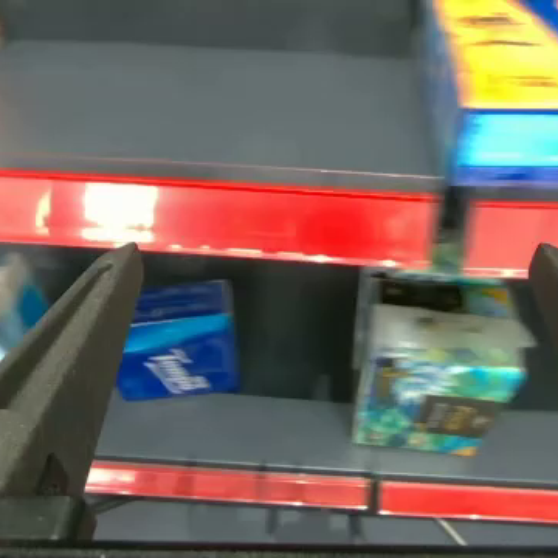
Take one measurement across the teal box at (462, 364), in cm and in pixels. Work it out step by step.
Real size ~ 14.2 cm
Edge pixels: (361, 358), (526, 368)
Size in pixels = sqrt((526 - 361)**2 + (368 - 358)**2) = 165 px
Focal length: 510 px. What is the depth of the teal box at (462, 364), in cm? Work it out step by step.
Depth = focal length * real size / size in pixels = 510 * 14.2 / 165 = 43.9 cm
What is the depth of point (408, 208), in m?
0.256
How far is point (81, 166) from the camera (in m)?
0.269
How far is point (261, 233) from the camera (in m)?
0.267
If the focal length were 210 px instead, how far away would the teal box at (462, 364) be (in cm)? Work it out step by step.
Depth = focal length * real size / size in pixels = 210 * 14.2 / 165 = 18.1 cm
